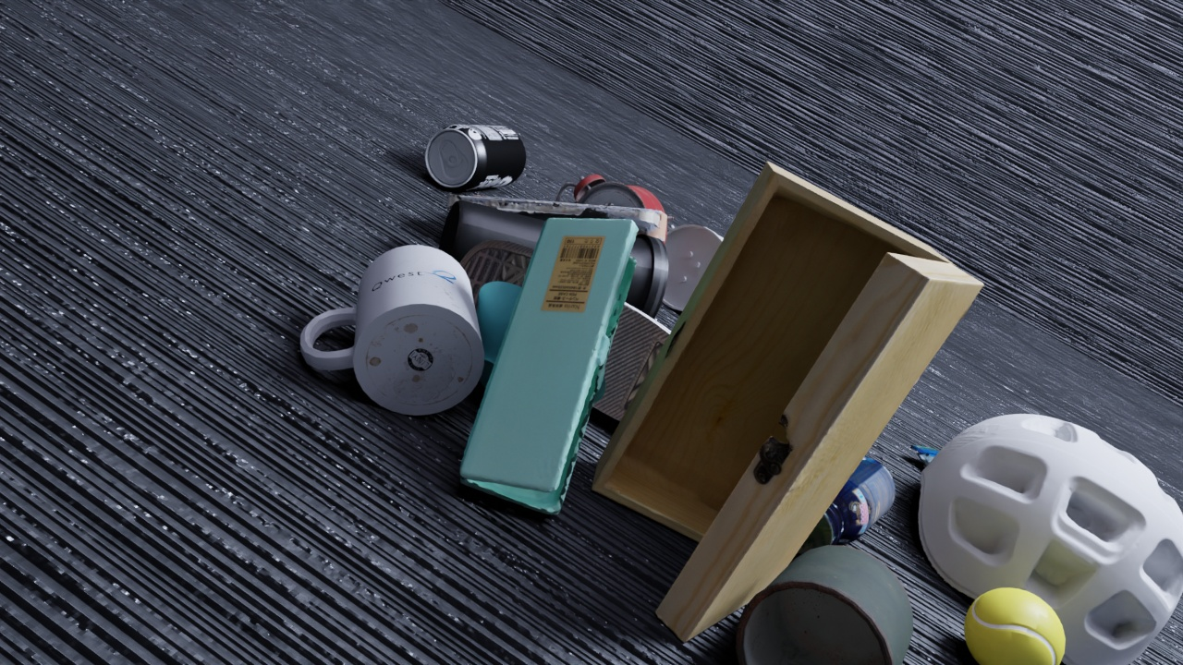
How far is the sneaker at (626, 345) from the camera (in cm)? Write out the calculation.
Edge pixels: (461, 260), (649, 366)
Real size across the line of sight ≈ 18.5 cm
Apparent size = sqrt((649 - 461)^2 + (366 - 260)^2) = 216 px
Focal length ≈ 850 px
Depth = focal length * real size / apparent size = 850 * 18.5 / 216 = 72.8 cm
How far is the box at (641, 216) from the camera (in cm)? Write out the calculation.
Edge pixels: (452, 195), (667, 228)
Real size across the line of sight ≈ 23.3 cm
Apparent size = sqrt((667 - 452)^2 + (228 - 195)^2) = 218 px
Depth = focal length * real size / apparent size = 850 * 23.3 / 218 = 90.8 cm
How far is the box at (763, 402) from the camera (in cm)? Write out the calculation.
Edge pixels: (914, 238), (659, 620)
Real size across the line of sight ≈ 28.8 cm
Apparent size = sqrt((914 - 659)^2 + (620 - 238)^2) = 459 px
Depth = focal length * real size / apparent size = 850 * 28.8 / 459 = 53.3 cm
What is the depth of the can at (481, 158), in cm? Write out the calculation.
Edge pixels: (424, 158), (526, 158)
Real size across the line of sight ≈ 13.1 cm
Apparent size = 526 - 424 = 102 px
Depth = focal length * real size / apparent size = 850 * 13.1 / 102 = 109.2 cm
